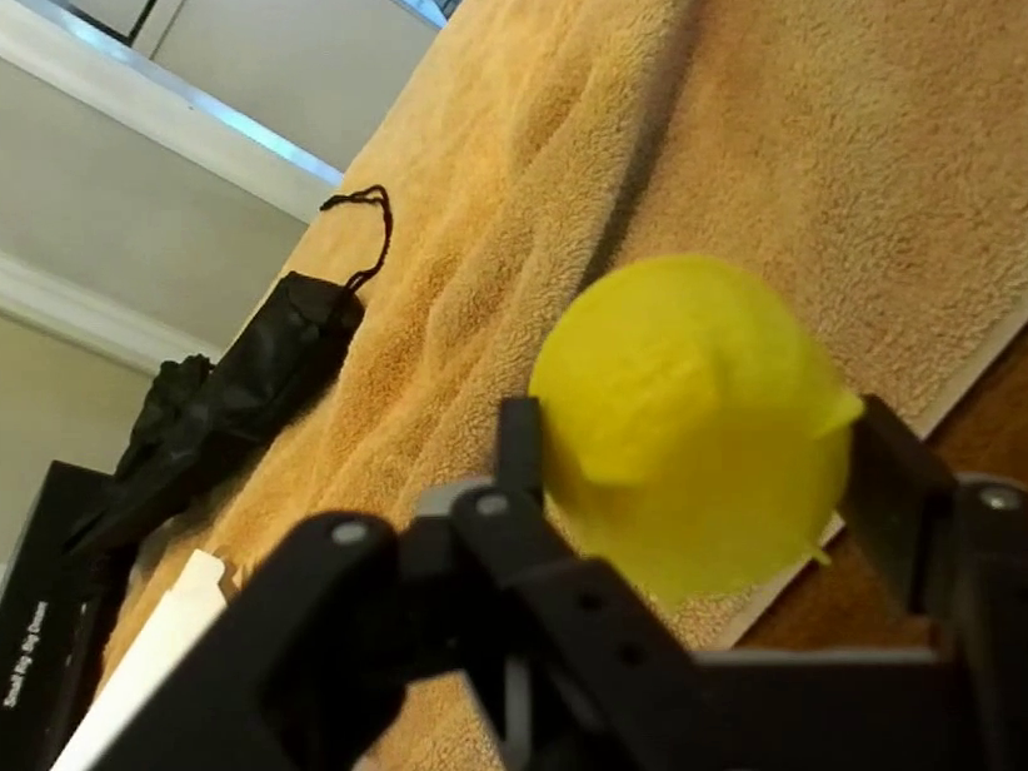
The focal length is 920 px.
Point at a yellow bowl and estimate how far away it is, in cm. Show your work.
Location: (684, 396)
Edges: (663, 256), (734, 593)
Size in the image = sqrt((734 - 663)^2 + (593 - 256)^2) = 344 px
True size: about 5.8 cm
Distance = focal length * true size / size in the image = 920 * 5.8 / 344 = 15.5 cm
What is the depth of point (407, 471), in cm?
38.9
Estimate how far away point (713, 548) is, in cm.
14.6
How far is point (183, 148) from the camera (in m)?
1.837
